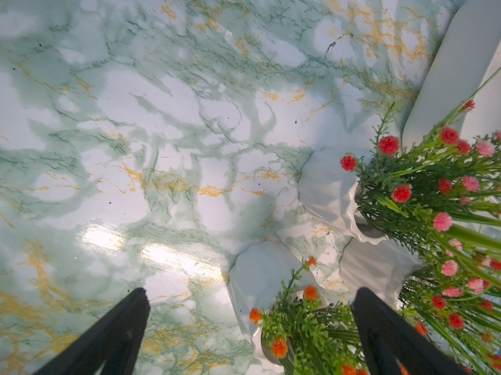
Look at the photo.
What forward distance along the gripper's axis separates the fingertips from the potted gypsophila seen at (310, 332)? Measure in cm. about 1.7 centimetres
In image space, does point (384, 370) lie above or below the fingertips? below
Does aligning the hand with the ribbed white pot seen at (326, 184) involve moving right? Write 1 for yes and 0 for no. 1
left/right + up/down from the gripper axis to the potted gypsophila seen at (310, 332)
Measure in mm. right: 40 millimetres, down: 54 millimetres
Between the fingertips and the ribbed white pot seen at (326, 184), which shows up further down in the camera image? the fingertips
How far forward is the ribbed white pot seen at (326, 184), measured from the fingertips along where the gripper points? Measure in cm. about 12.9 centimetres
